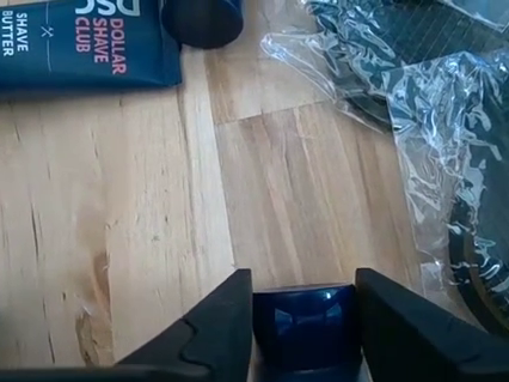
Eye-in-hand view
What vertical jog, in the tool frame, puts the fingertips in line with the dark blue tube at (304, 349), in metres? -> down 0.005 m
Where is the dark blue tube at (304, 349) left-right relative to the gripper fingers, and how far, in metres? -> left 0.003 m
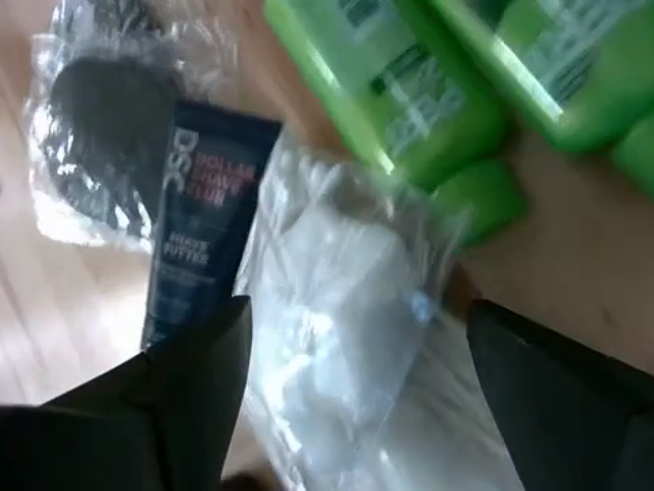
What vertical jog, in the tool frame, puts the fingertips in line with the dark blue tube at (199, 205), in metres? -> up 0.014 m
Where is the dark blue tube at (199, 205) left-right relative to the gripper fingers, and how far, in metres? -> left 0.057 m
